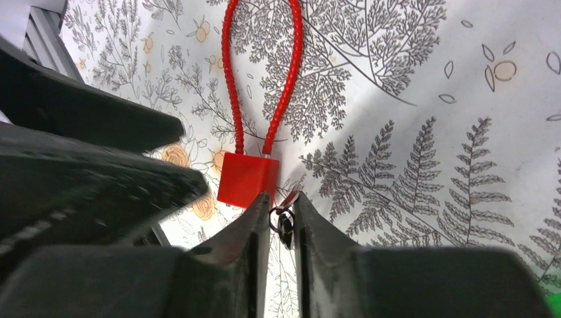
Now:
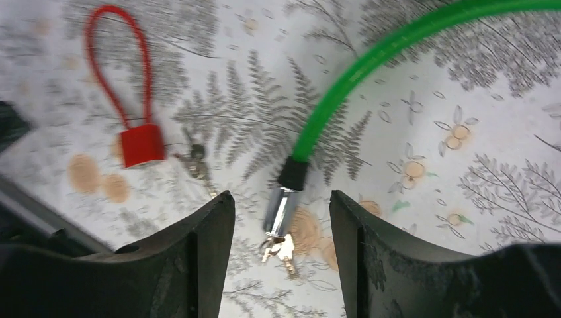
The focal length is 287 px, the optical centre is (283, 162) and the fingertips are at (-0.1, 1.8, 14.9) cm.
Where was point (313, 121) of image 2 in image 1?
out of view
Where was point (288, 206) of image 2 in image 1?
out of view
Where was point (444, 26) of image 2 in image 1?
out of view
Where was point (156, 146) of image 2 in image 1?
[266, 184]
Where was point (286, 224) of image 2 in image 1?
out of view
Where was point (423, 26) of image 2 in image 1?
out of view
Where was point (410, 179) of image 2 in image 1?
out of view
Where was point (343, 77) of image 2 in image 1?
out of view
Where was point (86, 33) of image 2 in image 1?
[232, 1]
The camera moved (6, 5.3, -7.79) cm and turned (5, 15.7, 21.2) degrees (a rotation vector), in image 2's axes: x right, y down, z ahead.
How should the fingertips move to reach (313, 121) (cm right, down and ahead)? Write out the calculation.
Match in image 1: out of view, so can't triangulate
Depth ≈ 19.5 cm
Right of the camera = (x - centre x) * depth / focal length = (313 - 283) * 19.5 / 287 = 2.0 cm
Down from the camera = (y - centre y) * depth / focal length = (121 - 162) * 19.5 / 287 = -2.8 cm
Offset = (right, down, depth) - fingertips = (2.0, -2.8, 19.5) - (-0.1, 1.8, 14.9) = (2.1, -4.6, 4.6) cm
Would closing now pinch that exact spot? no
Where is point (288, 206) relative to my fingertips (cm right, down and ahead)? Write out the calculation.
Match in image 1: out of view, so can't triangulate
Depth ≈ 20.3 cm
Right of the camera = (x - centre x) * depth / focal length = (288 - 283) * 20.3 / 287 = 0.4 cm
Down from the camera = (y - centre y) * depth / focal length = (206 - 162) * 20.3 / 287 = 3.1 cm
Offset = (right, down, depth) - fingertips = (0.4, 3.1, 20.3) - (-0.1, 1.8, 14.9) = (0.5, 1.3, 5.4) cm
Would closing now pinch that exact spot? no
